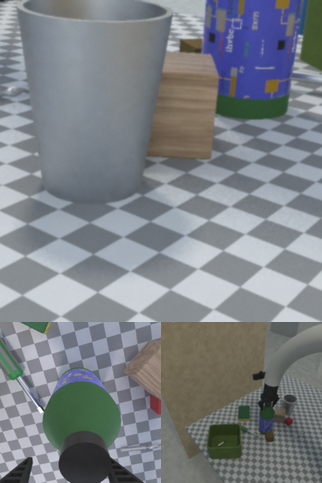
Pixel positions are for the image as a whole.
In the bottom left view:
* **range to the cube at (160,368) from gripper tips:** 154 mm.
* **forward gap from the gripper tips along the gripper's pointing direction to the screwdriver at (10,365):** 136 mm.
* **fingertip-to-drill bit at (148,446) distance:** 214 mm.
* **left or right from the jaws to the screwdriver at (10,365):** Left.
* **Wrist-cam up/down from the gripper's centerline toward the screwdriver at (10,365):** Up.
